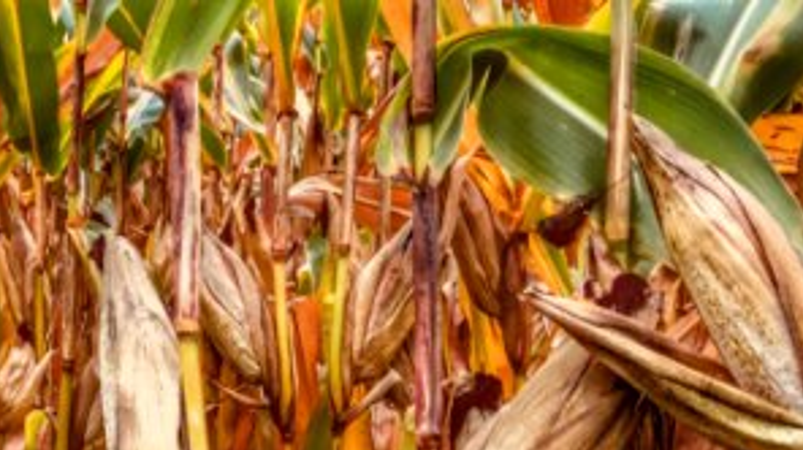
Is the separation between the dried husk at pixel [142, 410] and the camera under 0.6 m? Return JSON.
=> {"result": false}
What distance separates pixel [508, 79] from the dried husk at pixel [142, 410] in m? Return JSON.
=> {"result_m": 0.31}
How far is pixel [606, 391] from where the picture was taken in m? Return JSON.
=> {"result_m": 1.24}
The green leaf at pixel [573, 115] — depth in m? Return JSON.
=> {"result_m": 1.29}
